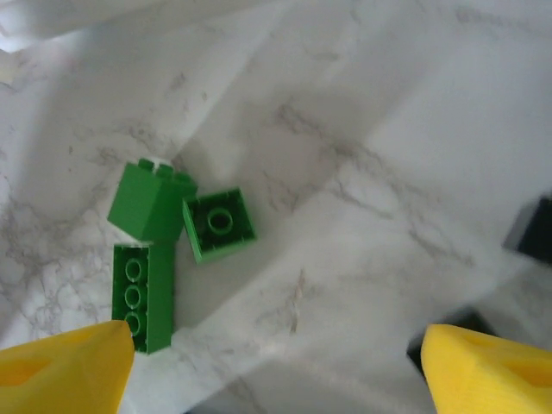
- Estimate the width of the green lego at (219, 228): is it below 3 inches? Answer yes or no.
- yes
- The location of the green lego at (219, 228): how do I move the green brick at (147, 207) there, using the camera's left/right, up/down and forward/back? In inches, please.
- 1.6 inches to the right, 0.4 inches down, 0.2 inches back
